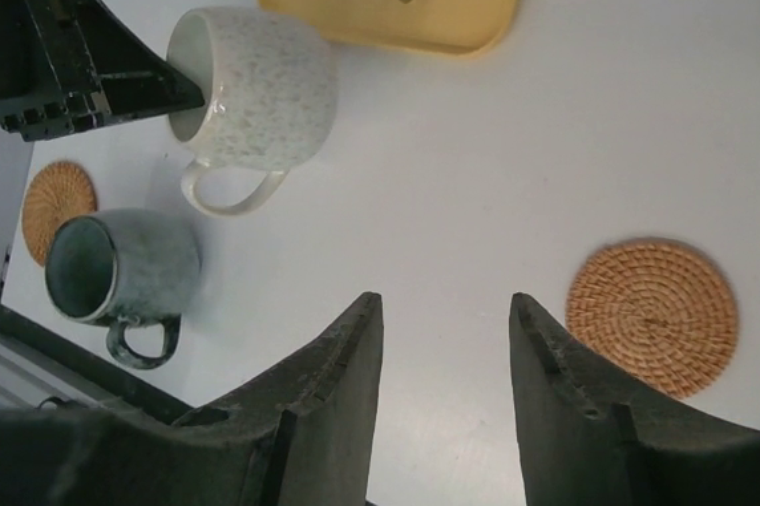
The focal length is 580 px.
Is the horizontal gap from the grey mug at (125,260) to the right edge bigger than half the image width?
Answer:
yes
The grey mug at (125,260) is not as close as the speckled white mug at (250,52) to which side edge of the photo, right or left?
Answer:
right
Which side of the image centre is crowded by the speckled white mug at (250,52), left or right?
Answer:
left
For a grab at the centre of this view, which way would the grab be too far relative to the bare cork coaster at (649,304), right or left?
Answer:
left
